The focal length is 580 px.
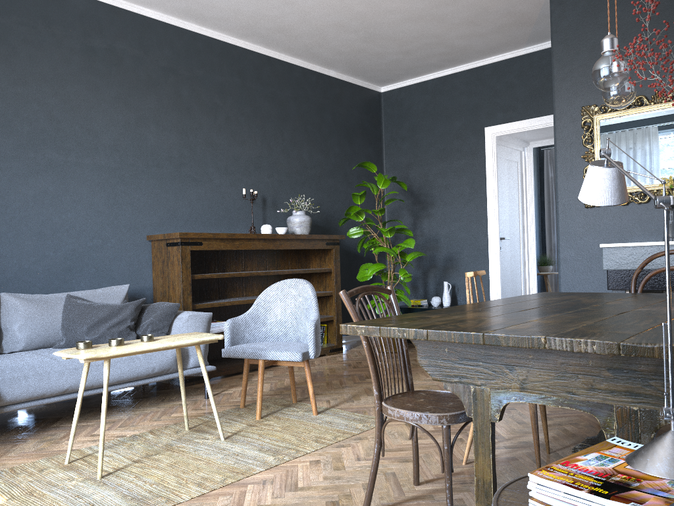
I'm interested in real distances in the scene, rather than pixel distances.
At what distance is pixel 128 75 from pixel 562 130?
343 cm

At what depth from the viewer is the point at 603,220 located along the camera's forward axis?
14.4ft

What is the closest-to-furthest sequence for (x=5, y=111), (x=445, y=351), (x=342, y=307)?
(x=445, y=351) → (x=5, y=111) → (x=342, y=307)

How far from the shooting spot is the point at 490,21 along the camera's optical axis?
5190 mm

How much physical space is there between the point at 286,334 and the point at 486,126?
3.64 meters

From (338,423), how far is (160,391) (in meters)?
1.66

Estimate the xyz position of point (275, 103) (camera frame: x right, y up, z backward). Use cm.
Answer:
(-61, 157, -577)

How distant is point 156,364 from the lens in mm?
3646

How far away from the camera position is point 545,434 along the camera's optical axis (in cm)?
267

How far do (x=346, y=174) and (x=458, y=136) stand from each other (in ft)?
4.28

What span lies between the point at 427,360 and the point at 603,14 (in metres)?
3.75

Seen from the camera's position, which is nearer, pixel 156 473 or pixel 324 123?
pixel 156 473

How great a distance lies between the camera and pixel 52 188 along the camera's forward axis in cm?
413

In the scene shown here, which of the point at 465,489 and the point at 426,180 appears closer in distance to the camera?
the point at 465,489

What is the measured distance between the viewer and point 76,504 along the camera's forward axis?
2.28 meters

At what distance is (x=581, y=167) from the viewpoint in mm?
4475

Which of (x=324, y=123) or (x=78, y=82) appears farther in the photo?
(x=324, y=123)

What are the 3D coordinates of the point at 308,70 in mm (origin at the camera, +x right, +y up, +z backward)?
(-301, 2014, -6144)

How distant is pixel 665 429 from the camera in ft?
9.79

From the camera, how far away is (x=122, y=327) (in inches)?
147

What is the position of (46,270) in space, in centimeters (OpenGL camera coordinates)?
(-204, -6, -409)

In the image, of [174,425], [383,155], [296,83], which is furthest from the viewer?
[383,155]

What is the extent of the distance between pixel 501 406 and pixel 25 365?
8.74ft
